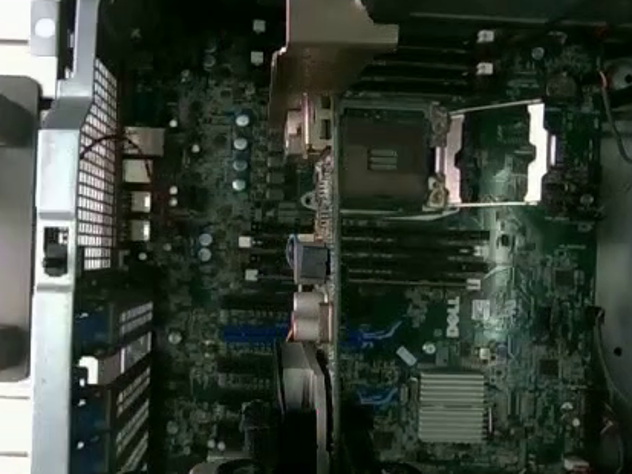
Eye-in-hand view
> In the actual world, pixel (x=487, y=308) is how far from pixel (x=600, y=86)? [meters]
0.162 meters
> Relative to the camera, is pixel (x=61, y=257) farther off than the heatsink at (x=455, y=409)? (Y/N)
N
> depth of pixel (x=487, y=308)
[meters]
0.397 meters
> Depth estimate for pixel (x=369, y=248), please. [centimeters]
39.2 centimeters
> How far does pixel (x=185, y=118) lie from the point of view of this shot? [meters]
0.387 meters
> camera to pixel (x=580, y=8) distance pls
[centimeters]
37.5 centimeters
